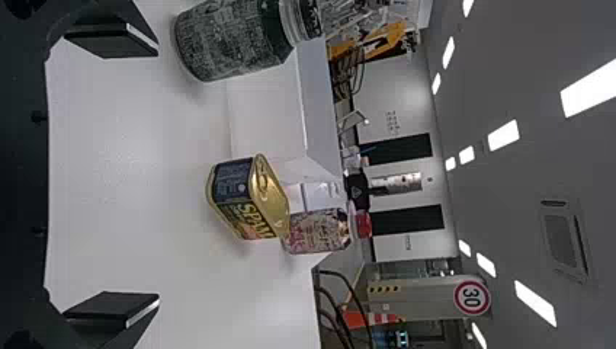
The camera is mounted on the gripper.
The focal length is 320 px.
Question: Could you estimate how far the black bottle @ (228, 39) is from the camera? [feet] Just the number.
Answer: 0.9

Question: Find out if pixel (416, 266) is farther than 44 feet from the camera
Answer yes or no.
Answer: No

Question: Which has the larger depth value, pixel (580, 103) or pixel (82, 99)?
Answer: pixel (580, 103)

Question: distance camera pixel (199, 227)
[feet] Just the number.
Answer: 0.9

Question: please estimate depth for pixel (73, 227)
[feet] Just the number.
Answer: 0.6

